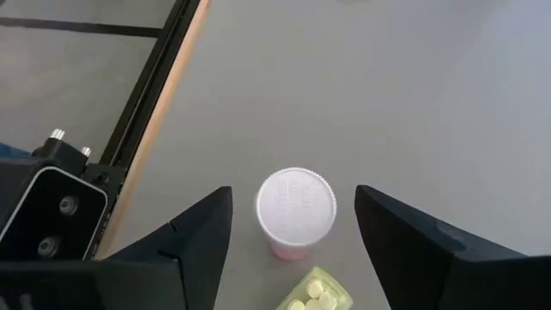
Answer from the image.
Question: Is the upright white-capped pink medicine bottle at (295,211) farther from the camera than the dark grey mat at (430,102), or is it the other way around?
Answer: The dark grey mat.

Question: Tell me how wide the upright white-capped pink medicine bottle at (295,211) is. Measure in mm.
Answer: 27 millimeters.

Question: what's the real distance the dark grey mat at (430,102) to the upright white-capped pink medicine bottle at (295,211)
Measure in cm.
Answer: 14.0 centimeters.

